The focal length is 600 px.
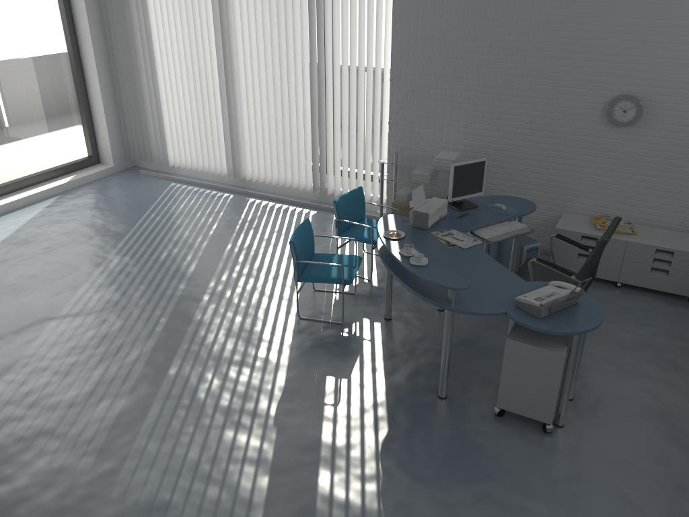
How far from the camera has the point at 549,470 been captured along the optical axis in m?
3.50

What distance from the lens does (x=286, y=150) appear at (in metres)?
7.28

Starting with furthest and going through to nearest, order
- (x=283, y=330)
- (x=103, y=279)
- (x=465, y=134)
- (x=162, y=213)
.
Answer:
(x=162, y=213) → (x=465, y=134) → (x=103, y=279) → (x=283, y=330)

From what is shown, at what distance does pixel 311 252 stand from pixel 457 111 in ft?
7.17

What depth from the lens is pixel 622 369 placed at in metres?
4.37

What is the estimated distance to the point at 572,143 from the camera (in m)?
5.61

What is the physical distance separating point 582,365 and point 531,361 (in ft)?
3.32

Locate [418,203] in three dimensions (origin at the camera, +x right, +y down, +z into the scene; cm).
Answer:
(61, -45, 490)

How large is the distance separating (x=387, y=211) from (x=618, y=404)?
3111 millimetres

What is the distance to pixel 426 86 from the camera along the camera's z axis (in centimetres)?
606

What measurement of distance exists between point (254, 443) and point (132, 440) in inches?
30.3

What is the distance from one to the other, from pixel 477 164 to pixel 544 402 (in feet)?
7.14

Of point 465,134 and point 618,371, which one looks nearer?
point 618,371

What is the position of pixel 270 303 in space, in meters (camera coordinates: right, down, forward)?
(-0.65, 0.39, 5.24)

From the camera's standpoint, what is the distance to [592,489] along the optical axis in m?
3.38

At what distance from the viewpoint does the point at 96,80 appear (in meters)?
7.97

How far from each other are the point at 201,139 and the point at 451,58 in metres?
3.55

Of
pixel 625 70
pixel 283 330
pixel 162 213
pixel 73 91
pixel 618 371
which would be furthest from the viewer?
pixel 73 91

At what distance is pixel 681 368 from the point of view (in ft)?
14.4

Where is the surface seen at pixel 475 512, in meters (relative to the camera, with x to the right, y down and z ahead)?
(0.71, 1.38, 3.24)

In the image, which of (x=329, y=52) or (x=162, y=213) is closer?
(x=329, y=52)

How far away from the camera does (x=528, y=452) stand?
11.9 feet

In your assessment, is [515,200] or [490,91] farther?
[490,91]
